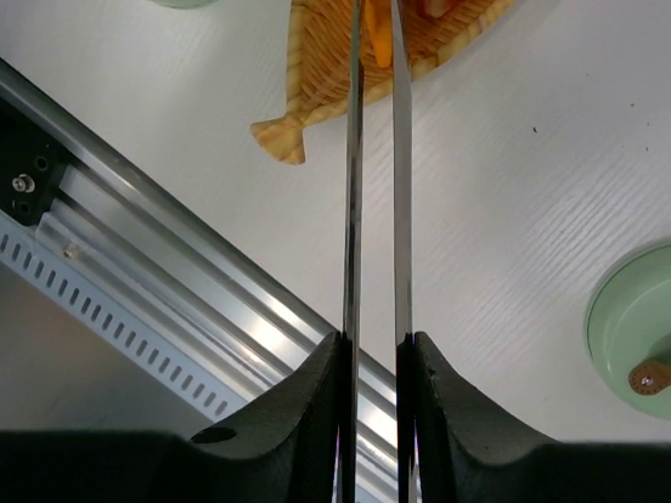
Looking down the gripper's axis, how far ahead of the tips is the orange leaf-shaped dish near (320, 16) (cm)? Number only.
16.5
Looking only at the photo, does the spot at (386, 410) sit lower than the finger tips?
yes
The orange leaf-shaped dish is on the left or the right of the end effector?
left
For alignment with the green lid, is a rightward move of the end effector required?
yes
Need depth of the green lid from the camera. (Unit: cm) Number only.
25.3
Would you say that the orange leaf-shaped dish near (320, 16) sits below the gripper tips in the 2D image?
no
